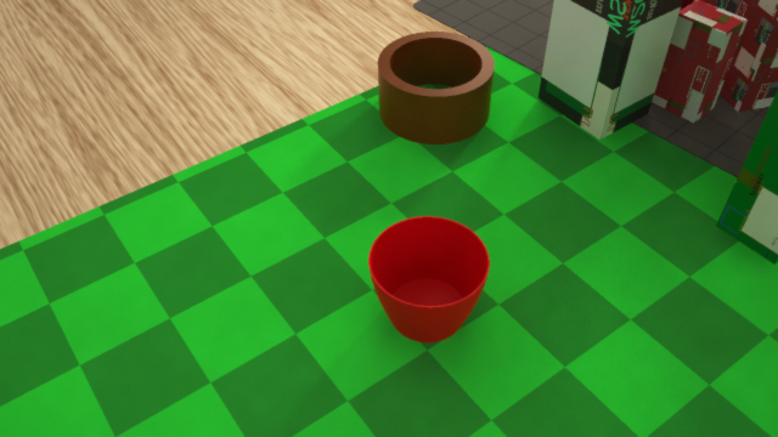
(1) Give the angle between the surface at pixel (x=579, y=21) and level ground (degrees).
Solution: 90 deg
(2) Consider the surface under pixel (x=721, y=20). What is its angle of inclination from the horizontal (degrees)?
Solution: 0 deg
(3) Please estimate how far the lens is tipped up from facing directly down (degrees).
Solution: 45 deg
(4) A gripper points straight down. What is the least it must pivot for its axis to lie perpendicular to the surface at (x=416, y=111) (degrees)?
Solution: 90 deg
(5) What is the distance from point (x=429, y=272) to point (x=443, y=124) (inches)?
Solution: 5.8 inches
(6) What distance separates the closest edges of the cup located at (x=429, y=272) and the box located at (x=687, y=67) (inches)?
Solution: 10.4 inches
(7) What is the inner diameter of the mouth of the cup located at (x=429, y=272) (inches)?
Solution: 2.8 inches
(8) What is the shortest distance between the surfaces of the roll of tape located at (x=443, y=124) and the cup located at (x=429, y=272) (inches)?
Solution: 5.3 inches
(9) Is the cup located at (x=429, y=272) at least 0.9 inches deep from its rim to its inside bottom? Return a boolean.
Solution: true
